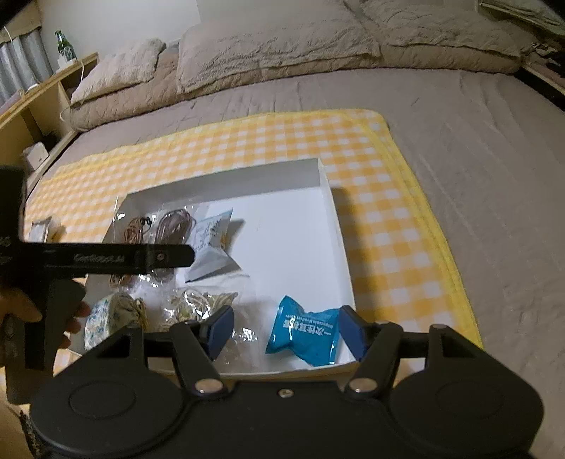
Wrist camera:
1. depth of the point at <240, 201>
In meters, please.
about 0.379 meters
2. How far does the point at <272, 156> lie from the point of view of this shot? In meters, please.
about 0.447 meters
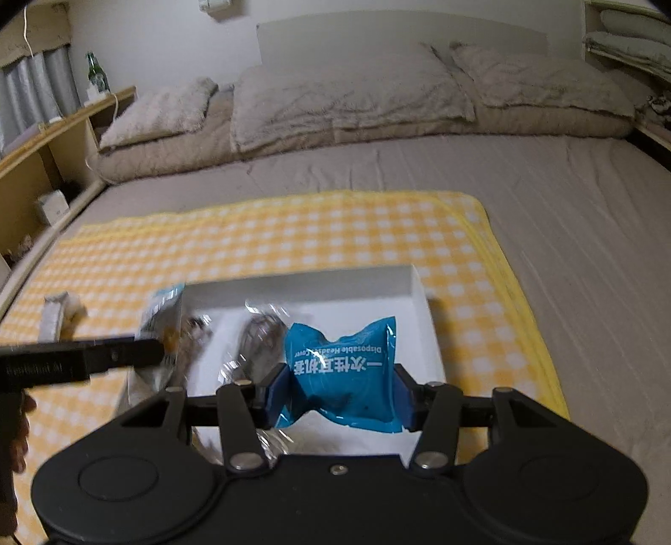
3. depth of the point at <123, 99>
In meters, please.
about 0.920 meters
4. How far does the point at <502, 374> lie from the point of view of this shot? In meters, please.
about 0.281 meters
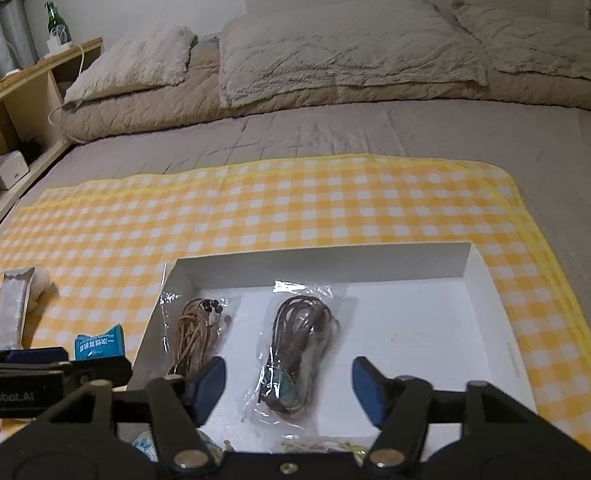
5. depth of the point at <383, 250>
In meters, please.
about 0.324 meters
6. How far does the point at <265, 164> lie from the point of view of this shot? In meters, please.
about 0.568 meters
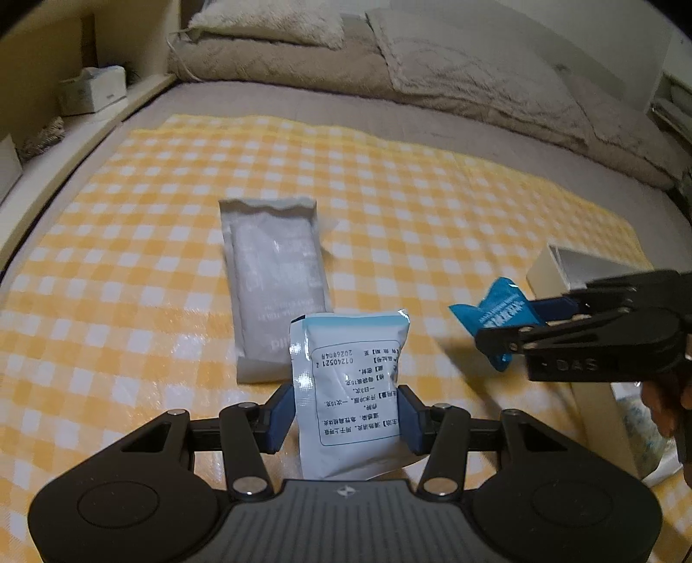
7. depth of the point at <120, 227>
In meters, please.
about 0.254 meters
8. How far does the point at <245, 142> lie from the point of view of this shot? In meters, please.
about 0.389 meters
